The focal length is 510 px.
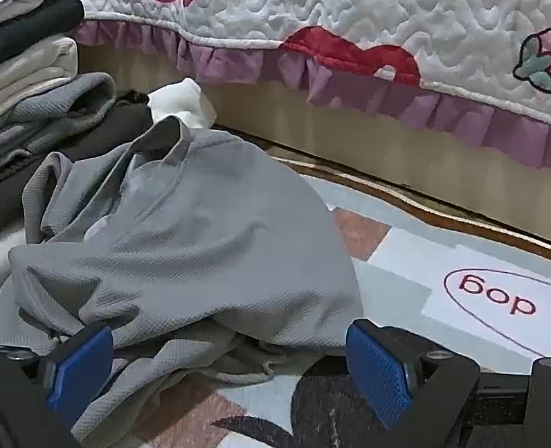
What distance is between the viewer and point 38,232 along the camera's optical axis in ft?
1.531

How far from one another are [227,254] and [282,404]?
0.475ft

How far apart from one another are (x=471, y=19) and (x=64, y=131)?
431 millimetres

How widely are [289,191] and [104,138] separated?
214mm

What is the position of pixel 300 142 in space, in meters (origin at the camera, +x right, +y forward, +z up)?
(0.033, 0.666, 0.105)

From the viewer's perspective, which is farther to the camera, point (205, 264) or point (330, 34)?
point (330, 34)

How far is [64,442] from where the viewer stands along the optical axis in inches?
2.44

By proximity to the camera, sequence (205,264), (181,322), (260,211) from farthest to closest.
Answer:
(260,211)
(205,264)
(181,322)

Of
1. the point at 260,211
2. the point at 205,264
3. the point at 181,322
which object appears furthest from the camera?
the point at 260,211

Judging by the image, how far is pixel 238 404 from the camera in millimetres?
383

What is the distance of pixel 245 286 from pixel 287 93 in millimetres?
295

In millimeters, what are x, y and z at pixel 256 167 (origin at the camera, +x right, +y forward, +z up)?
(-21, 569, 62)

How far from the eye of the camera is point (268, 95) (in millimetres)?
651

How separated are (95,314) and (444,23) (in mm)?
413

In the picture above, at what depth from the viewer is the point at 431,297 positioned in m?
0.466

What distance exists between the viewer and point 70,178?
0.474 meters

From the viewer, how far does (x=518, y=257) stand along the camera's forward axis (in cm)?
50.1

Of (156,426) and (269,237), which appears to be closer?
(156,426)

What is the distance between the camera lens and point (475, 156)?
0.524m

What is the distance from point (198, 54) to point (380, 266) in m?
0.336

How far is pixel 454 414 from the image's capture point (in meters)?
0.073

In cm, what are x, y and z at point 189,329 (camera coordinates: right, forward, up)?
(-6.1, 36.2, -7.6)

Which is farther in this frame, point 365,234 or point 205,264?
point 365,234
